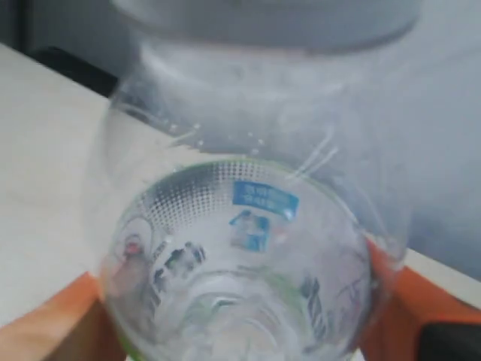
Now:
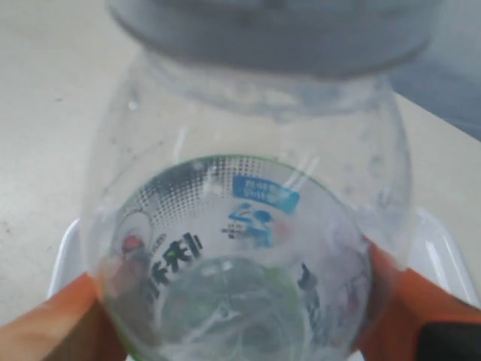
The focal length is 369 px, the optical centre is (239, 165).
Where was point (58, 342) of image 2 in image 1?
on the gripper
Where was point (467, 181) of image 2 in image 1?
hidden
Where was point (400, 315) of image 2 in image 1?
on the gripper
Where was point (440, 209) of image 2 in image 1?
hidden
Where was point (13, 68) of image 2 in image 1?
[40, 247]
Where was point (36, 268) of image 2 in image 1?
out of view
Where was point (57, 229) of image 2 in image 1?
out of view
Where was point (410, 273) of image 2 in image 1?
on the gripper
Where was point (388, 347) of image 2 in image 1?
on the gripper
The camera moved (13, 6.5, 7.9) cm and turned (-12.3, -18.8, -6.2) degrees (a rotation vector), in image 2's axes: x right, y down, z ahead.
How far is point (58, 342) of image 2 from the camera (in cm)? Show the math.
Same point in image 1: it moves with the camera, so can't triangulate
Depth ~ 6.7 cm
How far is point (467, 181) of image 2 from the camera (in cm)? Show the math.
Same point in image 1: hidden, so can't triangulate
Depth ~ 28.7 cm
